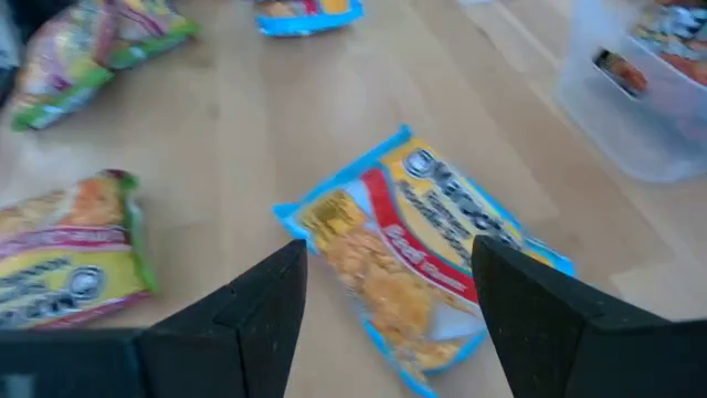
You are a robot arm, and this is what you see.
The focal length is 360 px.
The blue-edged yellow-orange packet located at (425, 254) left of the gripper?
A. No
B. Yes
A
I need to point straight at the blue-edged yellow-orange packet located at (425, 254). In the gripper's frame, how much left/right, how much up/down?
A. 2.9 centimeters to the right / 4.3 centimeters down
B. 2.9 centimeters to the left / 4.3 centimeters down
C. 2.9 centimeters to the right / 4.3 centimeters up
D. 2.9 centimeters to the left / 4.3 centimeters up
A
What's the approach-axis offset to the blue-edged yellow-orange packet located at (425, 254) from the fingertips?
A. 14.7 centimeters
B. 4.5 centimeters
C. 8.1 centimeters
C
